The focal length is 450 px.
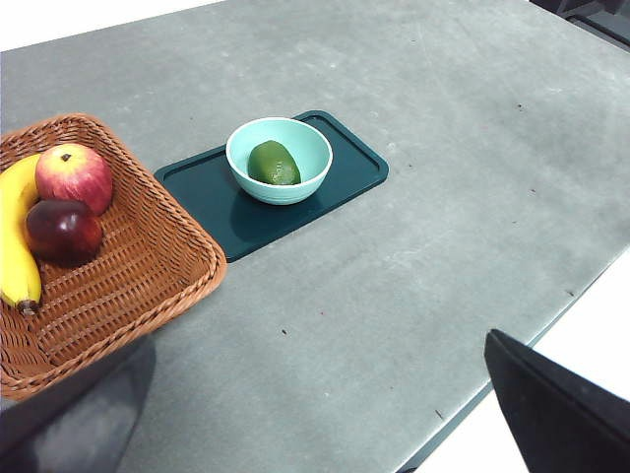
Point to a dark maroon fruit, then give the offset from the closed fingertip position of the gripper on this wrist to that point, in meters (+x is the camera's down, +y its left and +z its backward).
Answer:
(64, 232), offset (-0.034, 0.232, -0.280)

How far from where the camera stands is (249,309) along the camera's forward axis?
44.5 centimetres

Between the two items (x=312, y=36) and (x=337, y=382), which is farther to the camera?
(x=312, y=36)

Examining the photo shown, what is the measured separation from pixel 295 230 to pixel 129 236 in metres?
0.18

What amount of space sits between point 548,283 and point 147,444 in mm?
436

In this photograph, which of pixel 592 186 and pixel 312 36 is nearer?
pixel 592 186

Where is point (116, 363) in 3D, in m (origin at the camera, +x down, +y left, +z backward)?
(0.029, 0.047, -0.103)

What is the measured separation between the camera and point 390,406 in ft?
1.31

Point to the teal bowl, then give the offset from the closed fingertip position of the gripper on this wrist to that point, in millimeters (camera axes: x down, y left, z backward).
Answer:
(314, 154), offset (-129, 10, -414)

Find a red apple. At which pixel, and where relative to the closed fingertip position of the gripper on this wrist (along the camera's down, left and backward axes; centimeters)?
[74,176], offset (-8.7, 23.9, -30.9)

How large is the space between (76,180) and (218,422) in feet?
0.86

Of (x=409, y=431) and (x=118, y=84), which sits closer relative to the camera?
(x=409, y=431)

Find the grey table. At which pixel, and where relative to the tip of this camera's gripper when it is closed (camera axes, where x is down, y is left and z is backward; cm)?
(413,256), offset (-0.7, -10.3, -38.6)

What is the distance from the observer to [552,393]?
9.0 cm

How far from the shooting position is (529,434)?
100 mm

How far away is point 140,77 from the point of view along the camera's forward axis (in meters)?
0.67

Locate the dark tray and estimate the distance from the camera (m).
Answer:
[349, 172], 0.582 m

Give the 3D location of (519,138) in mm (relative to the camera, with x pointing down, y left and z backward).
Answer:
(-147, -294, -671)

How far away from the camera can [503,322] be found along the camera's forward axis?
467 mm

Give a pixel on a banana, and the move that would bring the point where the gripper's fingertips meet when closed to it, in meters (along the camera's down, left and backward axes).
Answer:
[15, 237], offset (-0.029, 0.282, -0.288)

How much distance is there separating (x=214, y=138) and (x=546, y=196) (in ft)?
1.48

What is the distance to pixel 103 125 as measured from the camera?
49.7cm

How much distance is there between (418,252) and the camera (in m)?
0.51
